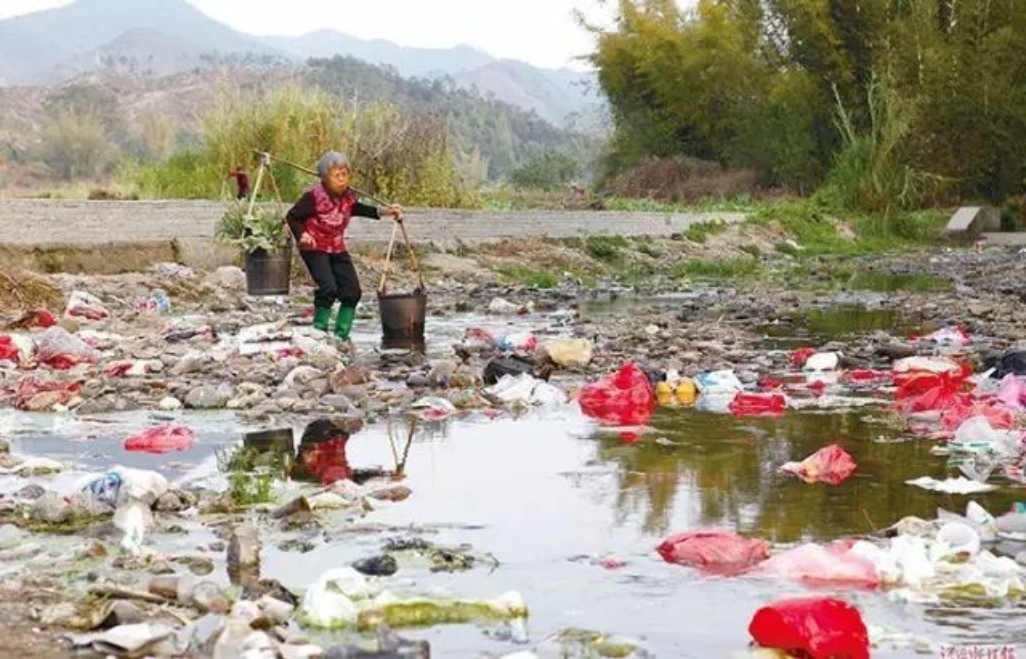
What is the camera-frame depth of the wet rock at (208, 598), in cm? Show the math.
Opposite edges: (190, 598), (229, 598)
Actual span across the line of sight ~ 10.8 cm
Span in pixels = 229 - 190 = 39 px
Focal length ~ 1540 px
Depth = focal length * actual span / span in pixels = 1540 * 10.8 / 39 = 426.5 cm
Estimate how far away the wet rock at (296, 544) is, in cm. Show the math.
Opposite edges: (279, 543), (316, 546)
Actual span across the line of sight ~ 12.2 cm
Span in pixels = sqrt((316 - 279)**2 + (546 - 543)**2) = 37 px
Depth = focal length * actual span / span in pixels = 1540 * 12.2 / 37 = 507.8 cm
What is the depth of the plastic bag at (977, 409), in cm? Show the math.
Opposite edges: (941, 417), (1013, 414)
Actual span across the line of sight ~ 35.6 cm
Span in pixels = sqrt((1013 - 941)**2 + (417 - 414)**2) = 72 px
Depth = focal length * actual span / span in pixels = 1540 * 35.6 / 72 = 761.4 cm
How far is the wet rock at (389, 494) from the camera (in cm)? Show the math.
Opposite edges: (369, 497), (411, 489)
Actual span across the line of sight ~ 16.4 cm
Span in pixels = sqrt((411 - 369)**2 + (497 - 489)**2) = 43 px
Depth = focal length * actual span / span in pixels = 1540 * 16.4 / 43 = 587.3 cm
